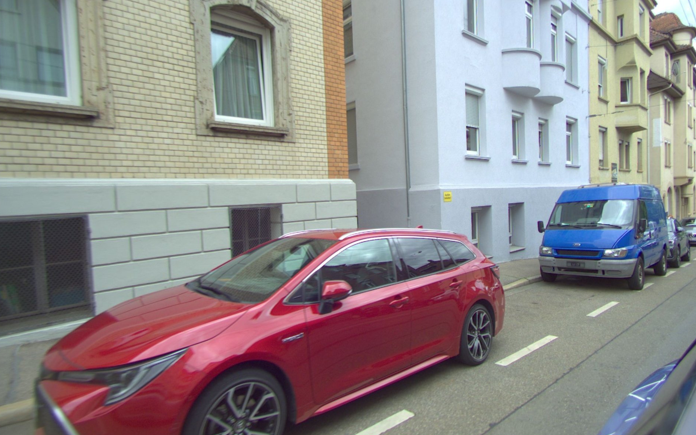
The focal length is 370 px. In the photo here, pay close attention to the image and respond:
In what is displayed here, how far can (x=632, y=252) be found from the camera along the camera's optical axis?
7600mm

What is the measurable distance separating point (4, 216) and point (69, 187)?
639 millimetres

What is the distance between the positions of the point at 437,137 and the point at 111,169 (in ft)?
23.2

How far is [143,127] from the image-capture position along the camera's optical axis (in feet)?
16.0

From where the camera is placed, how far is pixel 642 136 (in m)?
22.7

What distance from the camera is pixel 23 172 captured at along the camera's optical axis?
4.09 meters

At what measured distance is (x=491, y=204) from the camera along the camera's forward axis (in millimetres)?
10790

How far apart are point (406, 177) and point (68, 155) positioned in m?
7.48

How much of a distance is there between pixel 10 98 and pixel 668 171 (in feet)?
119

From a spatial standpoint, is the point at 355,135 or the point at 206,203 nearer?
the point at 206,203

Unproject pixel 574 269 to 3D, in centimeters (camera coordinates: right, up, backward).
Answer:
(535, -117, -873)

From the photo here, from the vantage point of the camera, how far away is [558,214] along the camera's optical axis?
10.1 m

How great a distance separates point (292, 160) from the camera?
6.41 metres

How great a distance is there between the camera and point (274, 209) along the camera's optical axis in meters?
6.35

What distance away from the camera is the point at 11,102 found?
3920mm

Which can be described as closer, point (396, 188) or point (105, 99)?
point (105, 99)

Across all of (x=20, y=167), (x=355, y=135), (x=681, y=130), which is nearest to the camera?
(x=20, y=167)

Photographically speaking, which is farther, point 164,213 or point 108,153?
point 164,213

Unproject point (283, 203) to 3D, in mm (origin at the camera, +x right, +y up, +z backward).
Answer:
(-1090, 228, -6169)

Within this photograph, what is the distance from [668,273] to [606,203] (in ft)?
8.14

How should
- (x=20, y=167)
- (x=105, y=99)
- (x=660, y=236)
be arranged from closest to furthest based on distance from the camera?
(x=20, y=167) < (x=105, y=99) < (x=660, y=236)

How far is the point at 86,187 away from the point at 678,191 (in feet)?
131

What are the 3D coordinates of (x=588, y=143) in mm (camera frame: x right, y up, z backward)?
(10626, 3145, -16254)
